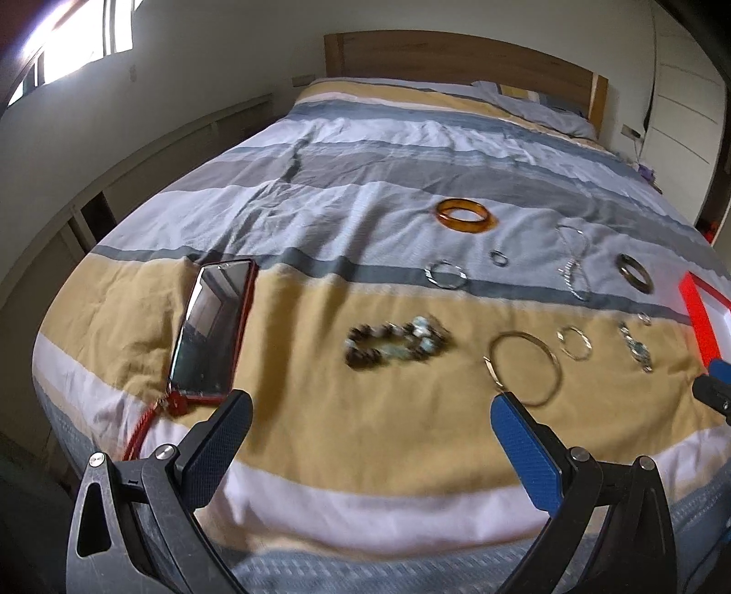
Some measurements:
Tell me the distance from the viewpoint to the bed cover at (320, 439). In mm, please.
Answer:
174
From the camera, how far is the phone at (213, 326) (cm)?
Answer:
23.9
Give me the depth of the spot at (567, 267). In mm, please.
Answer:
281
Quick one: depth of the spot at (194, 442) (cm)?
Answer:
6.8
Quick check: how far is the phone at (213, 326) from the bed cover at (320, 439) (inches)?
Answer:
6.0
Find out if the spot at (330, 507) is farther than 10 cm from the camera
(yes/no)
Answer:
Yes
